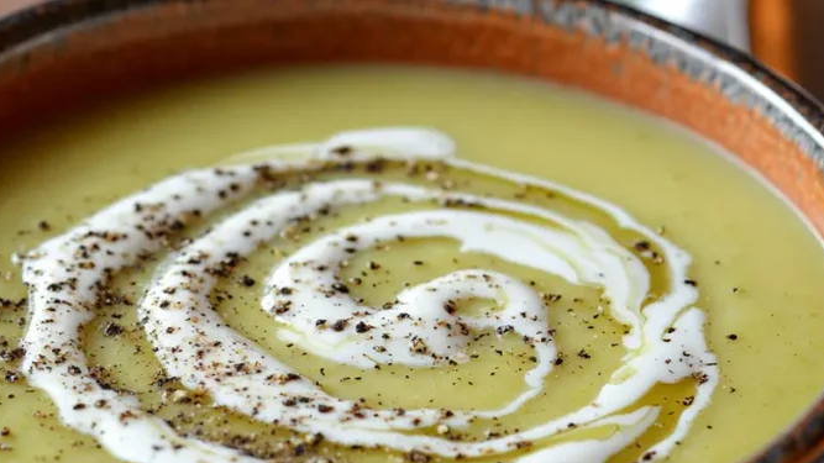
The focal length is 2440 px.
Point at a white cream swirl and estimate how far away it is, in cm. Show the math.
Position in the image: (362, 330)
Endpoints: (33, 305), (712, 356)
Size in the image = √((712 − 33)² + (356 − 305)²) = 681 px
Physical size ≈ 10.1 cm
Distance from the camera = focal length × physical size ÷ size in the image = 2440 × 10.1 ÷ 681 = 36.2 cm
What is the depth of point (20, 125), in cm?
41.7
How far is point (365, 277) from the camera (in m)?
0.378
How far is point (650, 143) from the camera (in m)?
0.414
